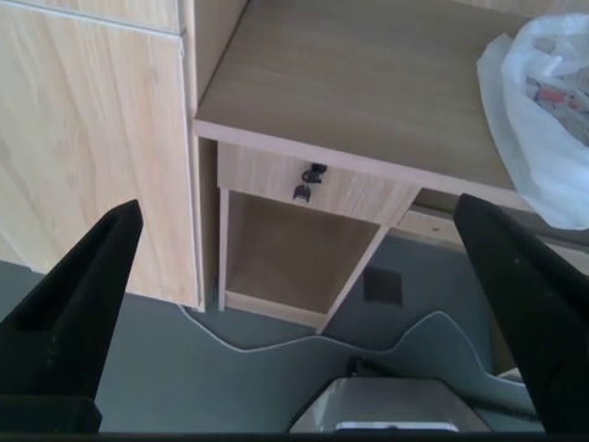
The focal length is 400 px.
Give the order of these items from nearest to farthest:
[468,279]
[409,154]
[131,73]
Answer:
1. [131,73]
2. [409,154]
3. [468,279]

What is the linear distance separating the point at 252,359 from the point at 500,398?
2.092 ft

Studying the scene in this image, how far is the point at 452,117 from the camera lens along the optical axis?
0.589 m

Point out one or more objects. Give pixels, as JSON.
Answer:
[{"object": "bag", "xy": [566, 123]}]

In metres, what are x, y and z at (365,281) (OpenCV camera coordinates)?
(0.200, 0.176, 1.194)

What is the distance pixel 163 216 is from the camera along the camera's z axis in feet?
2.286

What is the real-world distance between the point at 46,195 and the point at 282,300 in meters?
0.580

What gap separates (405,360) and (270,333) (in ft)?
1.182

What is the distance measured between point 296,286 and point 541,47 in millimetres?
688

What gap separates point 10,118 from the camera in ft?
1.847

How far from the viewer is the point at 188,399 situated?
3.209 feet

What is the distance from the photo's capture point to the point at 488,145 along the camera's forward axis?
0.567 metres

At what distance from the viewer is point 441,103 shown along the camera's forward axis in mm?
604

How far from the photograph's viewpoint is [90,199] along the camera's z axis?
2.286 ft

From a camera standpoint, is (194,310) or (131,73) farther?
(194,310)

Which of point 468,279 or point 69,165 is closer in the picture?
point 69,165

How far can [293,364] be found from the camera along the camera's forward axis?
1.057 metres

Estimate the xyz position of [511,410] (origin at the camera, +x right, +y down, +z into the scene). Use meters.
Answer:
(0.538, 0.475, 1.062)
